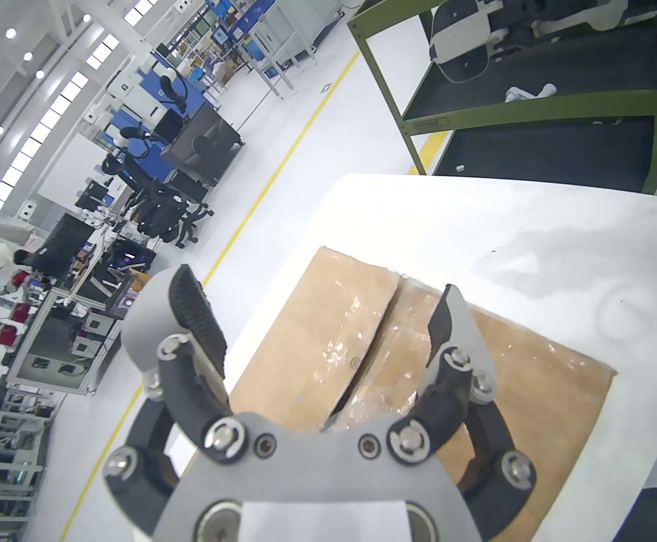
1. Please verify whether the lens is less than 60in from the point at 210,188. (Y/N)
N
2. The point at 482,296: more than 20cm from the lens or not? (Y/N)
Y
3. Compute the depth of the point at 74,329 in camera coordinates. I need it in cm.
270.5cm or so.
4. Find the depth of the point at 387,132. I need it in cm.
Its depth is about 165.3cm.
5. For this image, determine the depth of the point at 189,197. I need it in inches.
The camera is 128.8in from the point at 189,197.
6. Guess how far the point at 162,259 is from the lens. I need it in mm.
I'd say 3373mm.
